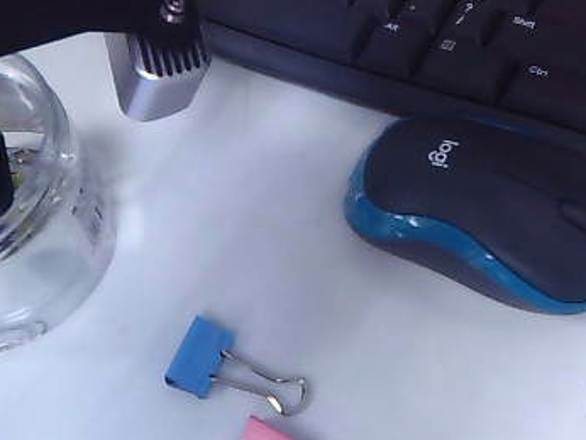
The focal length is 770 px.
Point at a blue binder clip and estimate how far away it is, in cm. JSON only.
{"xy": [200, 356], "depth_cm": 27.2}
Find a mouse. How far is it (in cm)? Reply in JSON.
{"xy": [508, 212], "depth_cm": 25.0}
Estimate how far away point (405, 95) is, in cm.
29.9
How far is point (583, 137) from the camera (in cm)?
27.5
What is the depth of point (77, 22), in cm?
19.5
